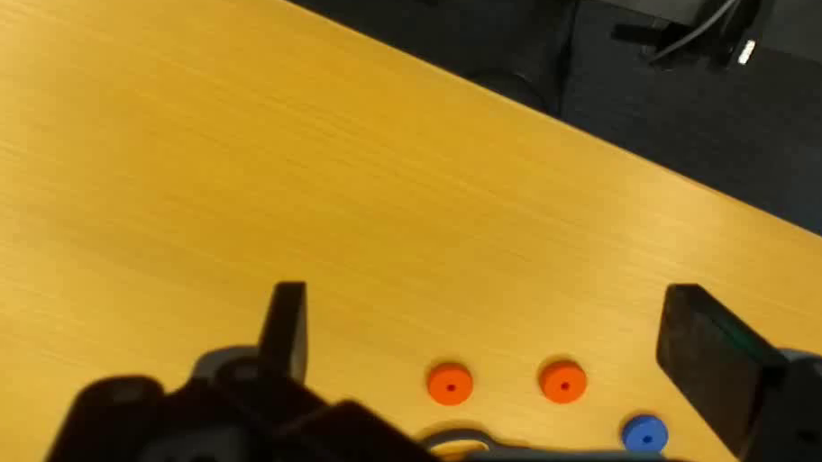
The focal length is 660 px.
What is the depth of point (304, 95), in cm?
46.1
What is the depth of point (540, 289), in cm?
51.8
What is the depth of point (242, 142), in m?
0.472
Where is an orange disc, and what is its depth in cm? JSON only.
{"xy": [449, 379], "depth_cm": 53.8}
